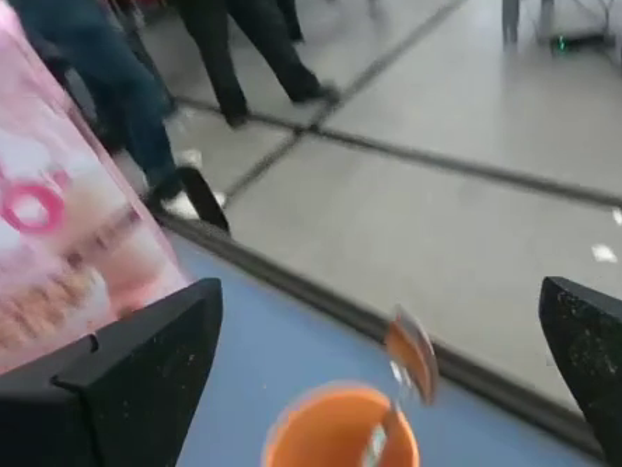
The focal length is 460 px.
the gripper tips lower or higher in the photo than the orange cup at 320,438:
higher
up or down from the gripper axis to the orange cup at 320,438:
down
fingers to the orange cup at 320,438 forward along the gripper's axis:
9.7 cm
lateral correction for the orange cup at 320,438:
left
